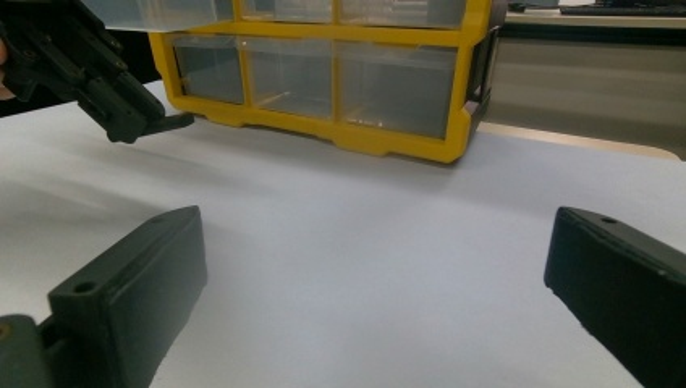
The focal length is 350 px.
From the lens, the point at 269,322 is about 0.181 meters away.
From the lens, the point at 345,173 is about 0.324 meters away.
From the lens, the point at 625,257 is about 0.071 meters away.
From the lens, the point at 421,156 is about 0.332 meters away.
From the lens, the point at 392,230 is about 0.249 meters away.
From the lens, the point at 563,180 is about 0.309 meters away.
